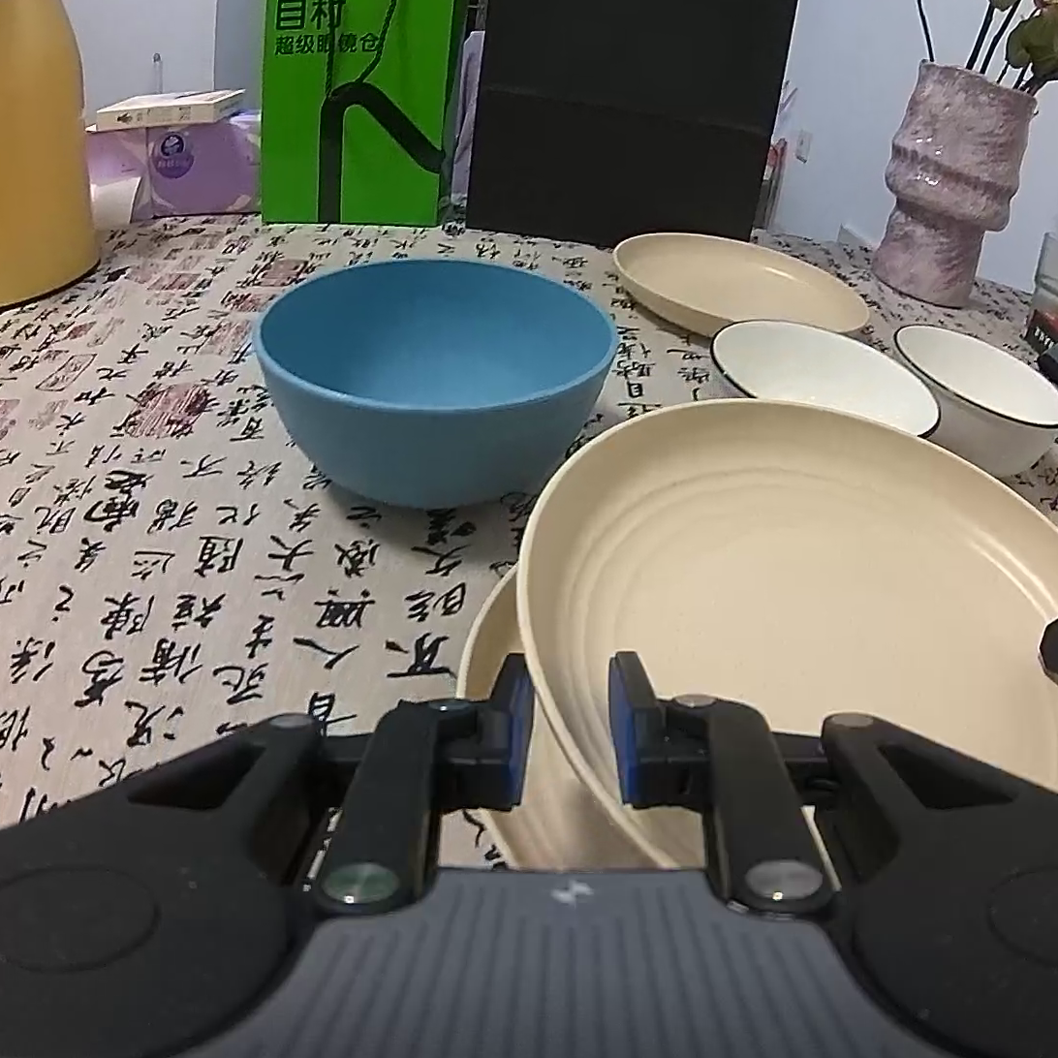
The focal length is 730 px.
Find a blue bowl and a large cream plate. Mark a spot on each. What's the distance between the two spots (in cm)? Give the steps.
Blue bowl: pixel (435, 384), depth ≈ 36.3 cm
Large cream plate: pixel (704, 284), depth ≈ 58.8 cm
Gap across the image ≈ 21.7 cm
Depth gap = 58.8 − 36.3 = 22.5 cm
Total distance = √(gap across the image² + depth gap²) = √(21.7² + 22.5²) = 31.3 cm
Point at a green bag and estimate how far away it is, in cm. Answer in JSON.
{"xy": [365, 16], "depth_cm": 52.3}
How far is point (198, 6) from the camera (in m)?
2.088
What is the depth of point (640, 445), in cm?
23.1
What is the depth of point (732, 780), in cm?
8.0
